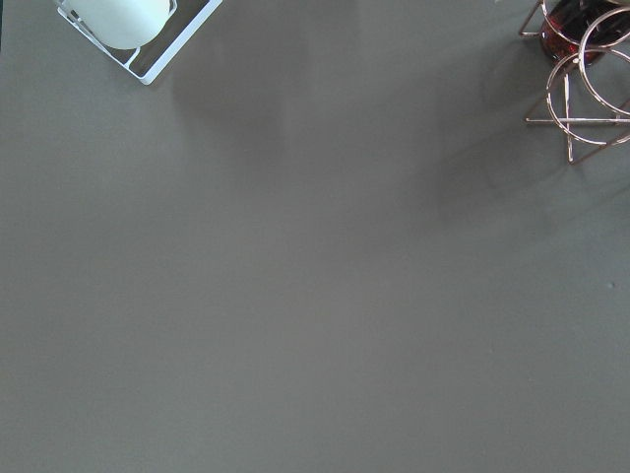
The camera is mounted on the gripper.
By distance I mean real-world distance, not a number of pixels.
How long would a straight line from pixel (x=427, y=276) to pixel (x=587, y=334) be? Round it.
Answer: 15cm
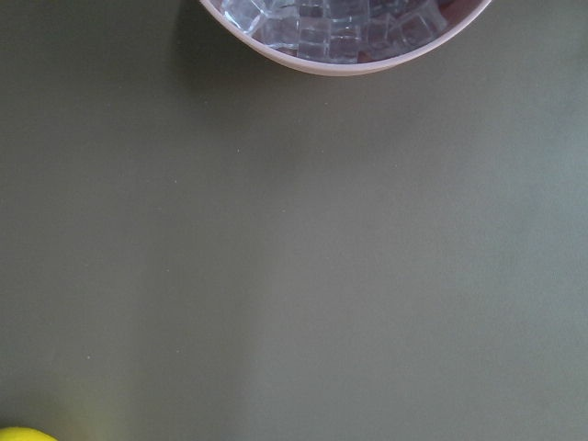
How long would a straight line from pixel (x=367, y=67) to pixel (x=280, y=339) be? Round it.
Answer: 21cm
